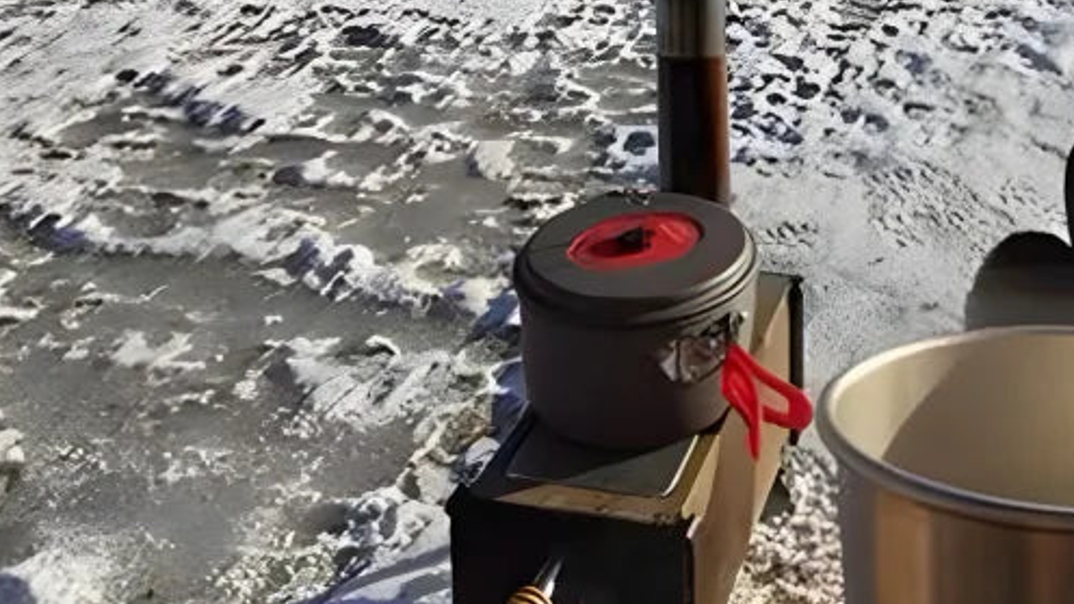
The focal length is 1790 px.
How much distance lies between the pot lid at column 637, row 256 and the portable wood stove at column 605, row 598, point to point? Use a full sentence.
From the pot lid at column 637, row 256 to the portable wood stove at column 605, row 598 it is 22 centimetres.
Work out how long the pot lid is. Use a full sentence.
The estimate for the length of the pot lid is 16 centimetres.
